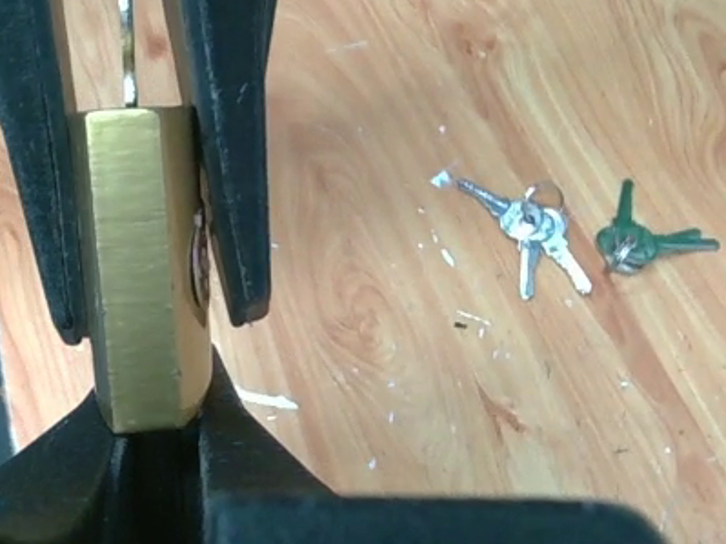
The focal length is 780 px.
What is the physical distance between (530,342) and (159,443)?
0.275m

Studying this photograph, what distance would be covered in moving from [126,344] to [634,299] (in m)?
0.308

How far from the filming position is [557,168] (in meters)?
0.391

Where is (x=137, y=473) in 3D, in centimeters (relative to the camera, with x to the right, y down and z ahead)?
(-2.8, 2.5, 9.4)

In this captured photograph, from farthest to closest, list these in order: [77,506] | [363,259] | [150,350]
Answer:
[363,259]
[150,350]
[77,506]

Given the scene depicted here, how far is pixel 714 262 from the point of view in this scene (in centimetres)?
37.3

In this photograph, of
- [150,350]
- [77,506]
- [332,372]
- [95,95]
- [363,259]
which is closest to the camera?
[77,506]

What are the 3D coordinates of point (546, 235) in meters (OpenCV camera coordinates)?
(0.080, -0.017, 0.375)

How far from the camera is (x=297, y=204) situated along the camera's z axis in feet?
1.245

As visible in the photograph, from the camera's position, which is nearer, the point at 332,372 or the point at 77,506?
the point at 77,506

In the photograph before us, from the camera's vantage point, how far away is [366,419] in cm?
33.6

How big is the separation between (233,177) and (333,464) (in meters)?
0.245

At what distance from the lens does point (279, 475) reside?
0.275ft

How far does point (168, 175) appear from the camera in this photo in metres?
0.088

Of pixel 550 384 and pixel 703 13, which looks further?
pixel 703 13

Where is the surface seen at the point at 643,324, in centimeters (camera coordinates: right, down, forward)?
(11.5, 2.2, 35.9)

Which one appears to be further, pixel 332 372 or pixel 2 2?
pixel 332 372

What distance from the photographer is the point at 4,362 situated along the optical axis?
338 mm

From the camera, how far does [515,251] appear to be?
1.221 feet

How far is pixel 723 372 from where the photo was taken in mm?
352

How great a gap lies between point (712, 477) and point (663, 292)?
0.078 m

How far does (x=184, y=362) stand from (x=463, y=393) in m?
0.259

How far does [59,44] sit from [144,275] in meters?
0.032
